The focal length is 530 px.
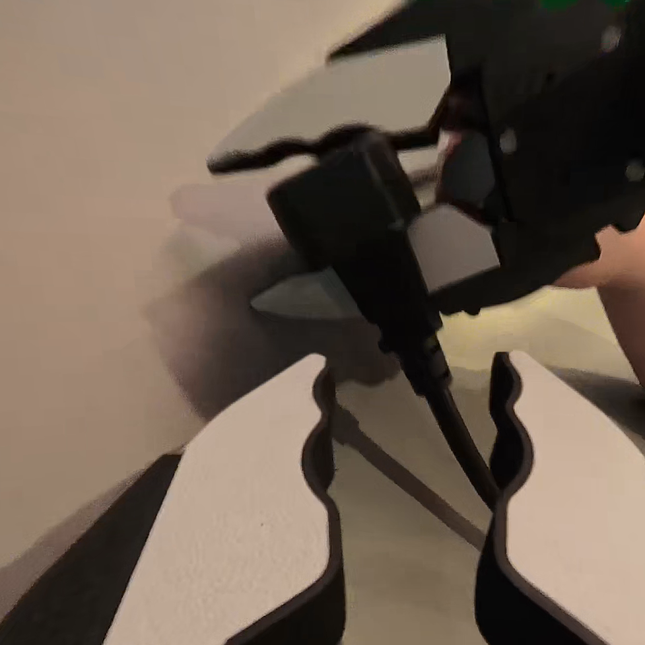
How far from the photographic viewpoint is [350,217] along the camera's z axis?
14.9 cm

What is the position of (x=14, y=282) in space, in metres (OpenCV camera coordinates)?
(-0.086, -0.009, 0.176)

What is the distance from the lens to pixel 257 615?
6.5 centimetres

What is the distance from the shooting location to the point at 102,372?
0.172 metres

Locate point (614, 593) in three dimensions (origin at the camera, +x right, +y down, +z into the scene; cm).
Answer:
(3.8, 3.5, 6.0)

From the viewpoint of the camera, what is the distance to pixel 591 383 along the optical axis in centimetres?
31.4

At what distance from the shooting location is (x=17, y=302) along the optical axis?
17.3 centimetres

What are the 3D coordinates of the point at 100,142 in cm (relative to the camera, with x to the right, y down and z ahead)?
(-7.7, -6.2, 22.4)

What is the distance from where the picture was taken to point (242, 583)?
0.228ft

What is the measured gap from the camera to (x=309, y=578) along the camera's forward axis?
68mm

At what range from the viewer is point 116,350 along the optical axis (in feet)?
0.585

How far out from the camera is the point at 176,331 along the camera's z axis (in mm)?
192
